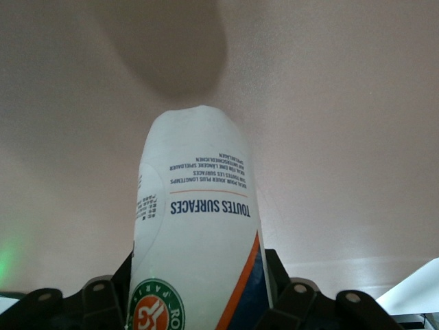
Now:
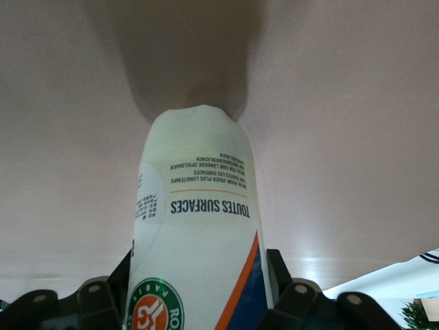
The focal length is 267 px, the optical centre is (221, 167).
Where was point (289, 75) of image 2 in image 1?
[238, 91]
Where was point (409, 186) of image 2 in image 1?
[392, 169]
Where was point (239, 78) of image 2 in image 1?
[202, 100]
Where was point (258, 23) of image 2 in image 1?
[201, 60]
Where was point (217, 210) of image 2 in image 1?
moved
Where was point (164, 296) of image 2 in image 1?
moved
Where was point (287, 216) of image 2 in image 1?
[291, 215]
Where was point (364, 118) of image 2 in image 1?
[314, 114]
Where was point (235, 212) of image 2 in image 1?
moved
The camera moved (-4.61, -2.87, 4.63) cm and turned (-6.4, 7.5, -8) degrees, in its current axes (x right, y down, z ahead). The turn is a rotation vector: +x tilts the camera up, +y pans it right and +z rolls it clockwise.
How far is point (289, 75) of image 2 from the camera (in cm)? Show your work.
Match in image 1: (238, 91)
Lens distortion: small
Corrected for the turn = (238, 91) rotated by (6.4, -7.5, 8) degrees = (216, 59)
Parallax in x = 216 − 289 = -73 px
Pixels from centre = 216 − 221 = -5 px
Depth = (focal length × move right − pixels from centre × move ahead) / parallax = (267 × (-4.61) − (-5) × 4.63) / (-73) = (-1230.87 − (-23.15)) / (-73) = -1207.72 / (-73) = 16.5 cm
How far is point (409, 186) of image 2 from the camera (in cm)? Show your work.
Match in image 1: (392, 169)
Lens distortion: small
Corrected for the turn = (392, 169) rotated by (6.4, -7.5, 8) degrees = (347, 160)
Parallax in x = 347 − 409 = -62 px
Pixels from centre = 347 − 221 = 126 px
Depth = (focal length × move right − pixels from centre × move ahead) / parallax = (267 × (-4.61) − 126 × 4.63) / (-62) = (-1230.87 − 583.38) / (-62) = -1814.25 / (-62) = 29.3 cm
